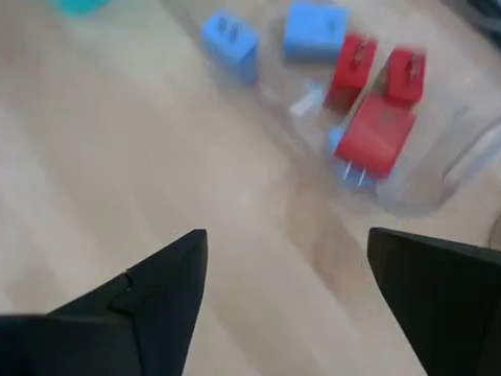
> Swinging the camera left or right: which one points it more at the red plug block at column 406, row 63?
Right.
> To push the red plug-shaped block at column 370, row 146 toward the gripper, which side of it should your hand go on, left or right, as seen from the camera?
Right.
